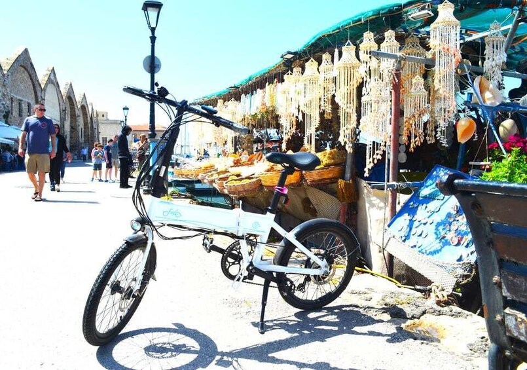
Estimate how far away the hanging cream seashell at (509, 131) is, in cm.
541.8
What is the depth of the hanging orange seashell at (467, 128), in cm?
495.3
